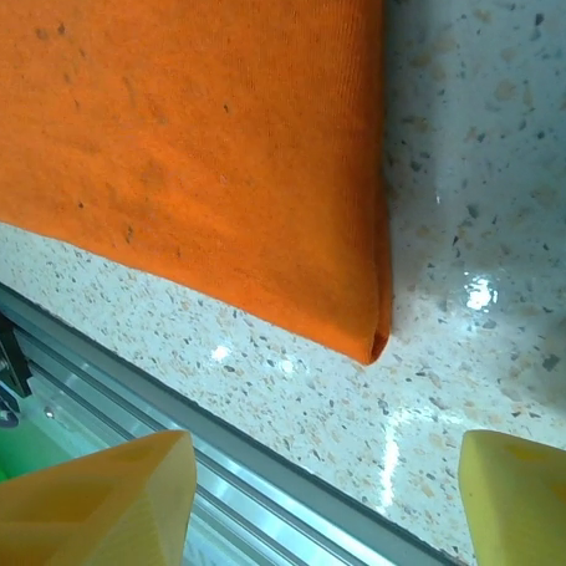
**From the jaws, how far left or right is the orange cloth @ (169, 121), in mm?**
Estimate: 40 mm to the left.

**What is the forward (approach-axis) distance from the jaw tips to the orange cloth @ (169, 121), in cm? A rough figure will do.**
Something like 6 cm.

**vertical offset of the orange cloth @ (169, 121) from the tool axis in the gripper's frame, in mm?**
You'd move 52 mm up.

